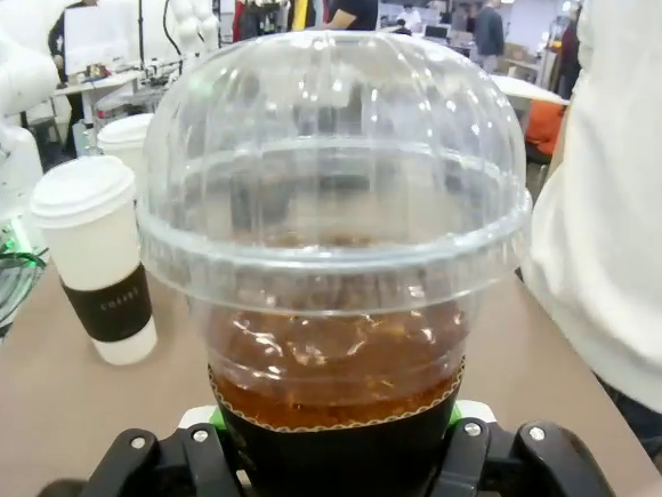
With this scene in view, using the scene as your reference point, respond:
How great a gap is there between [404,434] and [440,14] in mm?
6995

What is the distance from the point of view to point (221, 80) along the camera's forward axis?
8.0cm

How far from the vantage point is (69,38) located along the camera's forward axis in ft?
5.762

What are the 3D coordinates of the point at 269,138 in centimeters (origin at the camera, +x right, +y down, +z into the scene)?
(-1.2, -2.1, 7.8)

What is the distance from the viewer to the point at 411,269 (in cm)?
7.5

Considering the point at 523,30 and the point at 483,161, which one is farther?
the point at 523,30

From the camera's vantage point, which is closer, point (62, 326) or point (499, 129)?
point (499, 129)

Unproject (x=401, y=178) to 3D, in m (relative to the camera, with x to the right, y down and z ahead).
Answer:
(0.014, -0.014, 0.079)

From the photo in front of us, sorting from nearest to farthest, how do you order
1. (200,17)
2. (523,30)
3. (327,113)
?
(327,113) → (200,17) → (523,30)

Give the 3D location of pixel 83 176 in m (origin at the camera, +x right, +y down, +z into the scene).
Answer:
(-0.183, -0.054, 0.265)

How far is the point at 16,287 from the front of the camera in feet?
2.037

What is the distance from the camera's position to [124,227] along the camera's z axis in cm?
27.5

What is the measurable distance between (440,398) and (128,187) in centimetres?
25.8

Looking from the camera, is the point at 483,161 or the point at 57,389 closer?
the point at 483,161

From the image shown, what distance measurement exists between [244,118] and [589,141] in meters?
0.443

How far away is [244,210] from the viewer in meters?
0.081

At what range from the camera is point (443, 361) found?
88 mm

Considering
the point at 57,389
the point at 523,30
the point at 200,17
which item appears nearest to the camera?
the point at 57,389

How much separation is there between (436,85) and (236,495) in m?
0.097

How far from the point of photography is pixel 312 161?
0.257 feet

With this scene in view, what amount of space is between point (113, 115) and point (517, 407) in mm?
3198

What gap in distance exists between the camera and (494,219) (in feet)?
0.267
